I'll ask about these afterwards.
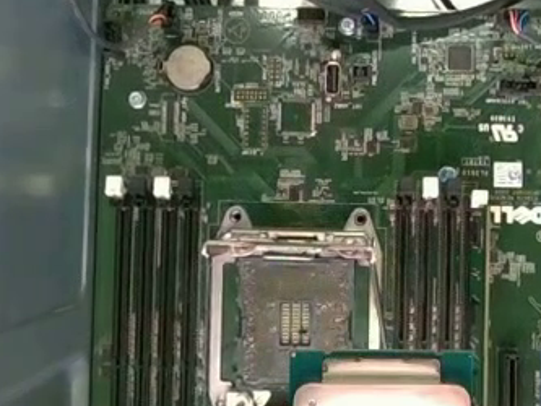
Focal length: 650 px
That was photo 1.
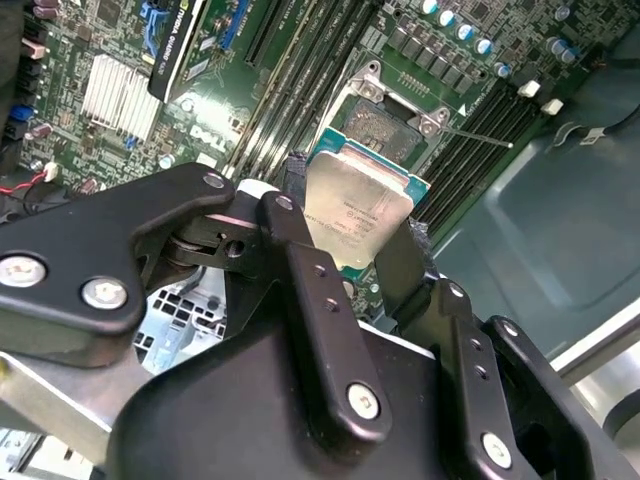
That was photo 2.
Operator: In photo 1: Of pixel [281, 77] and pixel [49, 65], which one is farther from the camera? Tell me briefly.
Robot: pixel [281, 77]
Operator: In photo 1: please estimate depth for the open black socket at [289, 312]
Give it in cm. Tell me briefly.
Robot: Around 28.9 centimeters.
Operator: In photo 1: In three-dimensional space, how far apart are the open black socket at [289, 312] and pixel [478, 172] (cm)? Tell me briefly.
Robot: About 10.5 centimeters.
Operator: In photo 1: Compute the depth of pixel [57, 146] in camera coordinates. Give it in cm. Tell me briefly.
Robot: 26.4 centimeters.
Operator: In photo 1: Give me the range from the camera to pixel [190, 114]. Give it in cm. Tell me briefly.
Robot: Close to 29.7 centimeters.
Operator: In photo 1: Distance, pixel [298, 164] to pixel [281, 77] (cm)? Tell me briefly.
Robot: Looks like 4.1 centimeters.
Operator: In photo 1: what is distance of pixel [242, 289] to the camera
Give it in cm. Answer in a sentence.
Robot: It's roughly 29.1 centimeters from the lens.
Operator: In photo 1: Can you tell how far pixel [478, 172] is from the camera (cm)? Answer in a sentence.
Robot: The camera is 28.3 centimeters from pixel [478, 172].
